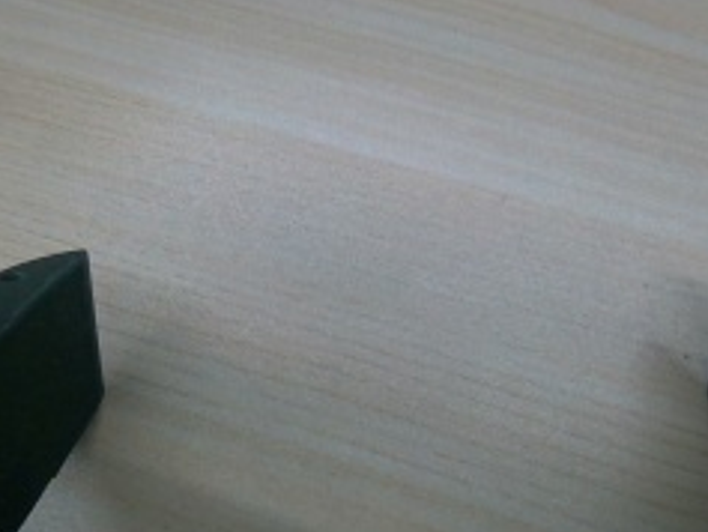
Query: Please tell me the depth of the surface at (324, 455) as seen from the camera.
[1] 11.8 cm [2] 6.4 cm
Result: [2] 6.4 cm
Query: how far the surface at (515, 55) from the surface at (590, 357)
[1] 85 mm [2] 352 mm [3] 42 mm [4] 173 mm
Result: [3] 42 mm
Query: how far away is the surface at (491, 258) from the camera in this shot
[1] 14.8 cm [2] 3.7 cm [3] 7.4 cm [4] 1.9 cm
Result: [3] 7.4 cm
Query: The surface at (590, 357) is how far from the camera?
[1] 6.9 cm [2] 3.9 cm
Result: [1] 6.9 cm
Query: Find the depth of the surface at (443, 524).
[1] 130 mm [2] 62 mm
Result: [2] 62 mm
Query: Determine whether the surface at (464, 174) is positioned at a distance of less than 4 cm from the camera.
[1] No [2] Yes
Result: [1] No
